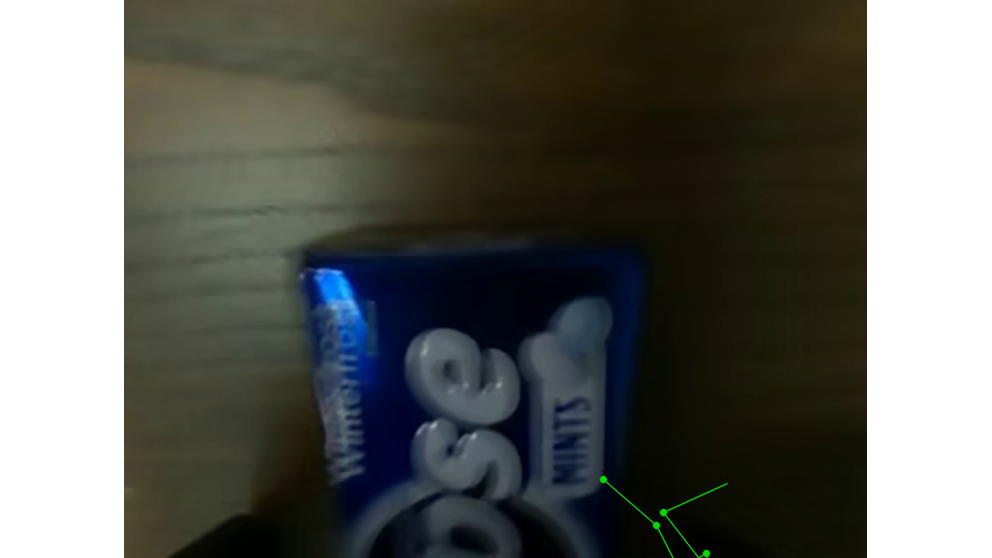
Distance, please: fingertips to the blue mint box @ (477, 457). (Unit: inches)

1.4 inches

